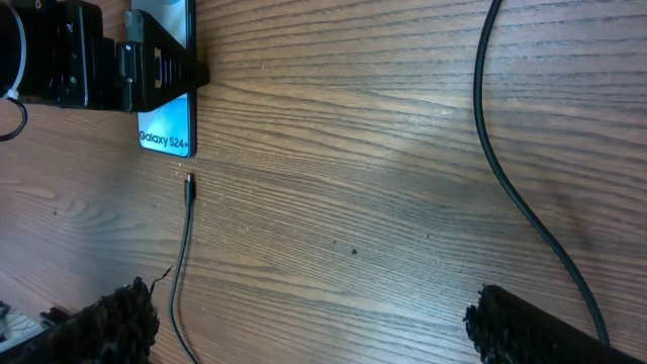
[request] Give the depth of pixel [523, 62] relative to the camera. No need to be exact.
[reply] It's roughly 7 in from the lens.
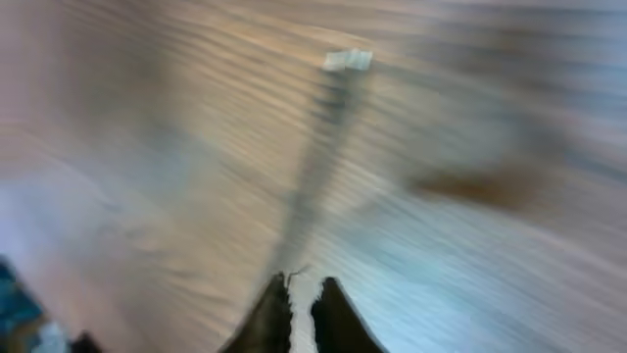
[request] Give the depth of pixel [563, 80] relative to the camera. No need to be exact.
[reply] It's roughly 4 in from the lens.
